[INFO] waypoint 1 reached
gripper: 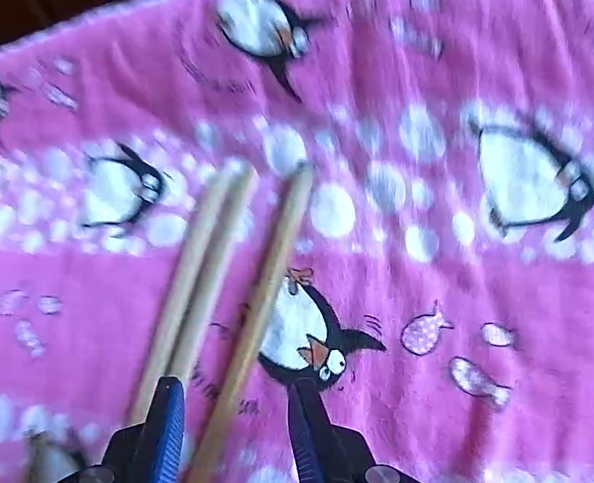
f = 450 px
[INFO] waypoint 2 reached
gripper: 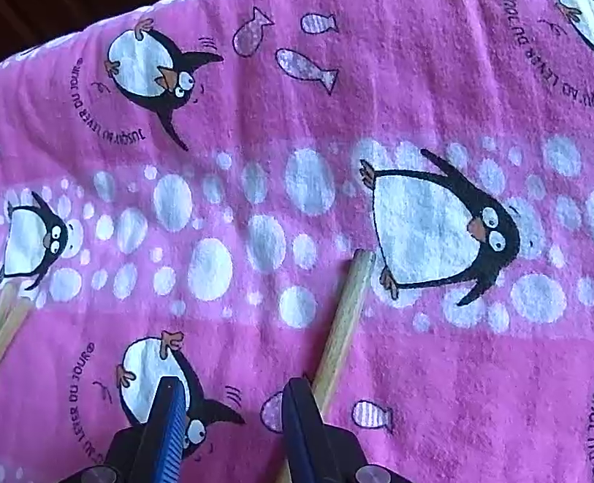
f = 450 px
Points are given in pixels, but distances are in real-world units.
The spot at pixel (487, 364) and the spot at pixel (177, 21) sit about 17.7 cm from each other.
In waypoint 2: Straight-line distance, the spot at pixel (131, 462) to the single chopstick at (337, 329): 8.4 cm.
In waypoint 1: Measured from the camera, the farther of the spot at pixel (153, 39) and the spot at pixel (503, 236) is the spot at pixel (153, 39).
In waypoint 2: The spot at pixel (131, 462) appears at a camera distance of 7.7 cm.
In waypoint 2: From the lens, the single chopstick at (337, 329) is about 14.6 cm away.
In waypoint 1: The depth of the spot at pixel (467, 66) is 17.1 cm.
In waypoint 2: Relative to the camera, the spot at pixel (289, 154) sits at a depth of 16.8 cm.
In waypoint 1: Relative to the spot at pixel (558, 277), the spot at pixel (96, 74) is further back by 6.8 cm.
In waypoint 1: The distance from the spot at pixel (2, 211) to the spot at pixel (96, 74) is 10.1 cm.
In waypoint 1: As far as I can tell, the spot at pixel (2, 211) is 22.9 cm from the camera.
